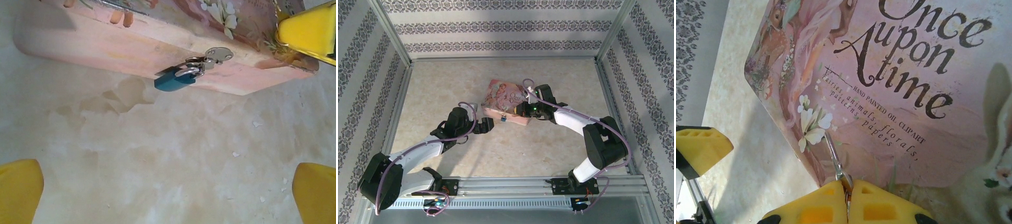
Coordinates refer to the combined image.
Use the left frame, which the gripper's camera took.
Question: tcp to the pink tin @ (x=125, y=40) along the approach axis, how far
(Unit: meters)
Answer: 0.080 meters

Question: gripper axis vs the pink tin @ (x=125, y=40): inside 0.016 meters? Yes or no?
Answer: No

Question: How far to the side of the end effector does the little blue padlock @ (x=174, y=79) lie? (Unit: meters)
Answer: Right: 0.005 meters

